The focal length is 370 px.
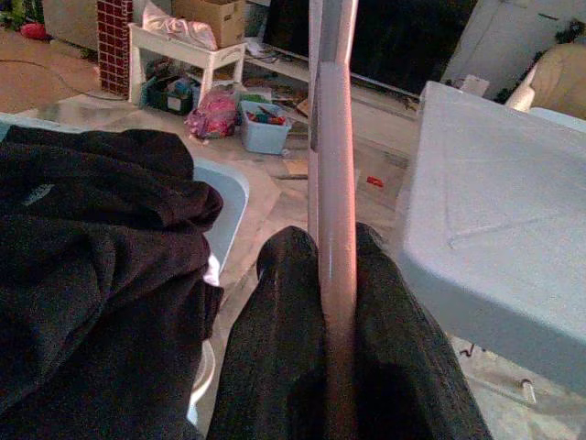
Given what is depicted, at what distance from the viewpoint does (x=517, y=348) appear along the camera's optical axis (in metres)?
0.23

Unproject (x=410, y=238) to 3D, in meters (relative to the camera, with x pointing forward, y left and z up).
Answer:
(0.259, -0.084, -0.017)

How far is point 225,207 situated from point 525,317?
0.35m

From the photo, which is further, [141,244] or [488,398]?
[488,398]

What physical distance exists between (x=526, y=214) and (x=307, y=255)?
0.33m

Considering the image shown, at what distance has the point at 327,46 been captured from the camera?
3.55 inches

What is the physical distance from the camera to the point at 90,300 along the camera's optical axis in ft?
0.71

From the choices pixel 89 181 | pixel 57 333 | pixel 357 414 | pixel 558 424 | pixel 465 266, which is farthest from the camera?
pixel 558 424

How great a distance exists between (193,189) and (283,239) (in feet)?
1.04

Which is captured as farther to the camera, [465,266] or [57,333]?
[465,266]

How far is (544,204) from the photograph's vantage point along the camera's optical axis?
36.8 centimetres

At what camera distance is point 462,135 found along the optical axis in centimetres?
53.4

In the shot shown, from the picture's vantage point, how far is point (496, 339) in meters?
0.23

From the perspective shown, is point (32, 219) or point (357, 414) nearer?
point (357, 414)

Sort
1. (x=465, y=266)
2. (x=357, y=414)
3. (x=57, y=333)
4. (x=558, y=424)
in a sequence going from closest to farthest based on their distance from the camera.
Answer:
(x=357, y=414), (x=57, y=333), (x=465, y=266), (x=558, y=424)

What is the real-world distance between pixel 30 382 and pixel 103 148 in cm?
28.4

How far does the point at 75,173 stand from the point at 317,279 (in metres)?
0.32

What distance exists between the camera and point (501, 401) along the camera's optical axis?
41.81 inches

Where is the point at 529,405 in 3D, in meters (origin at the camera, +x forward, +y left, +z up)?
(1.077, -0.701, -0.559)

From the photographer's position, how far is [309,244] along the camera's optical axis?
83 mm

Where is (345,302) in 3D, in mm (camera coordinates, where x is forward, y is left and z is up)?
(66, -10, -16)

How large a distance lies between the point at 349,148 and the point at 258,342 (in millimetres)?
45

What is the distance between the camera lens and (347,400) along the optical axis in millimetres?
61
